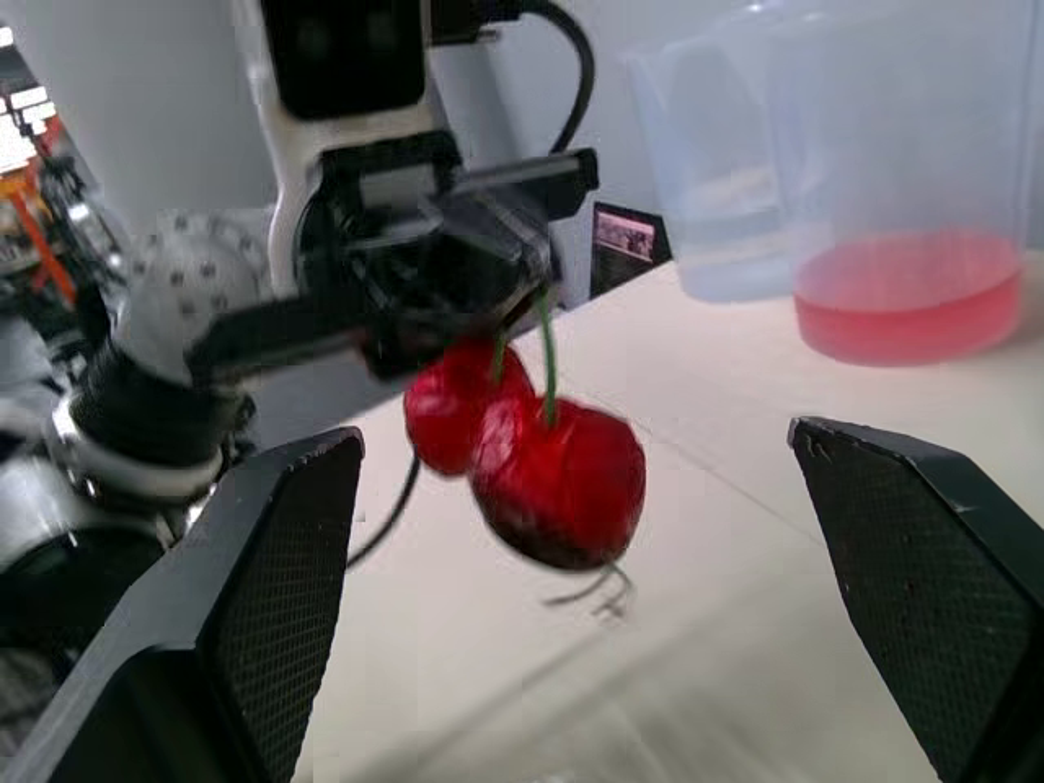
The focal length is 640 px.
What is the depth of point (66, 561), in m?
0.25
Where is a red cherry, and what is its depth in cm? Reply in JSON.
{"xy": [560, 490], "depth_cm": 9.4}
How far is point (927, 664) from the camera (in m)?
0.07
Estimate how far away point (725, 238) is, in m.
0.65
